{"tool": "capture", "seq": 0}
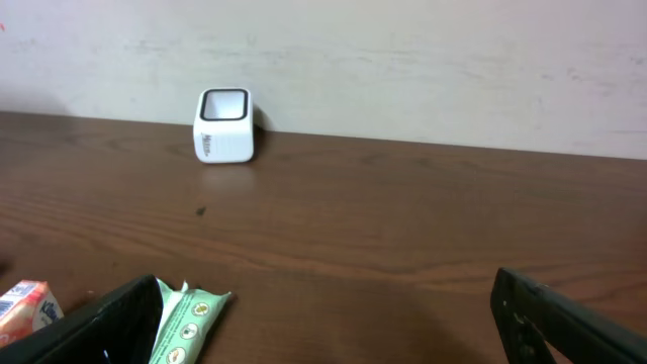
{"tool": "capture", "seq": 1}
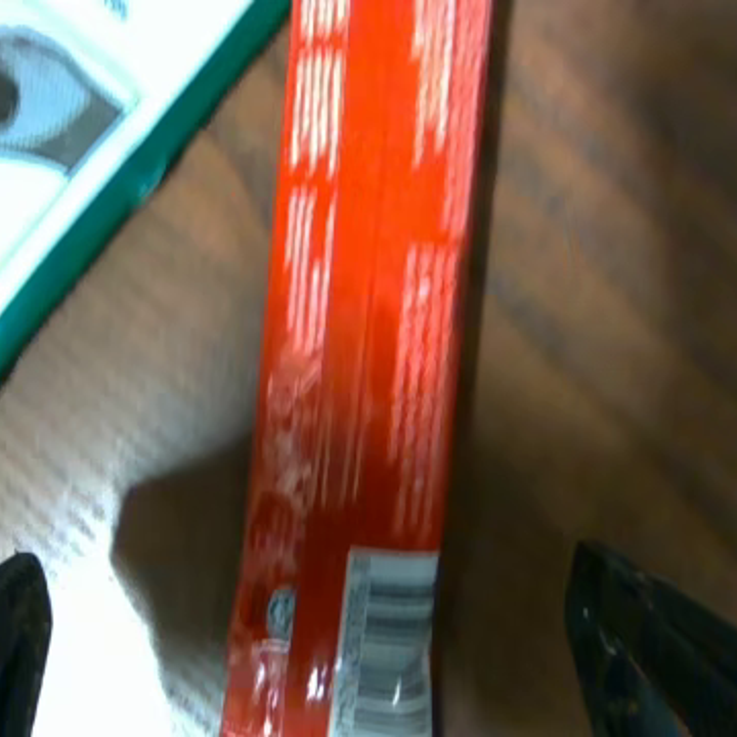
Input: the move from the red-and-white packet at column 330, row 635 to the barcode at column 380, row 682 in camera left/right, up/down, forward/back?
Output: 0.7 centimeters right, then 0.7 centimeters down, then 0.0 centimeters forward.
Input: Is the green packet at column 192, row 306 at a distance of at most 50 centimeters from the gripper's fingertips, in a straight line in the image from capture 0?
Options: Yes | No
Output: Yes
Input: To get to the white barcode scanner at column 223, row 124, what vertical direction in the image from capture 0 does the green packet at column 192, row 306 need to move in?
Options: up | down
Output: up
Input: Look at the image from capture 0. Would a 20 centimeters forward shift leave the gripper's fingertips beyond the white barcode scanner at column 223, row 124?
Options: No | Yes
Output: No
